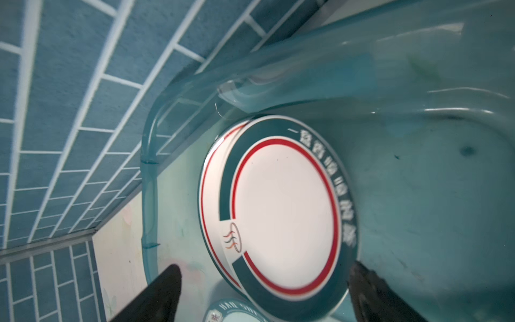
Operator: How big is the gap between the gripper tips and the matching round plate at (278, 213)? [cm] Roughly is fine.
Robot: 11 centimetres.
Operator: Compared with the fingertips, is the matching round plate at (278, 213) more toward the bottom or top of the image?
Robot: Top.
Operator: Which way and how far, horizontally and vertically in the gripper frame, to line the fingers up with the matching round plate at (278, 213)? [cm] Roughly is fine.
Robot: Right 2 centimetres; down 5 centimetres.
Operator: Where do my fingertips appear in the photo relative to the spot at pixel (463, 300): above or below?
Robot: Above.
